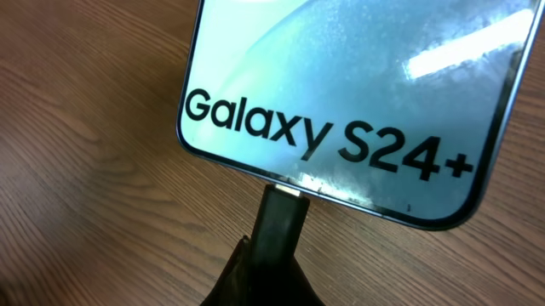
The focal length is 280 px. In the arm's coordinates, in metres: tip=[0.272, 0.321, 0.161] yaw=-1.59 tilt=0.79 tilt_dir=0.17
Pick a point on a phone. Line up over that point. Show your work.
Phone: pixel (349, 93)
Spot straight below the gripper: (304, 251)
Error right in the image: about 0.025 m
Error up in the image: about 0.034 m
Image right, in the arm's axes = (cos(yaw), sin(yaw)) = (cos(-1.59), sin(-1.59)) = (-0.019, -1.000)
Image up, in the arm's axes = (-sin(yaw), cos(yaw)) = (1.000, -0.019)
Move = error right * image right + error up * image up = 0.025 * (-0.019, -1.000) + 0.034 * (1.000, -0.019) = (0.034, -0.026) m
Target = tip + move = (0.272, 0.321) + (0.034, -0.026) = (0.306, 0.295) m
Length of the move = sqrt(0.034^2 + (-0.026)^2) = 0.043 m
Lined up before moving (within 0.02 m)? 0.043 >= 0.02, so no
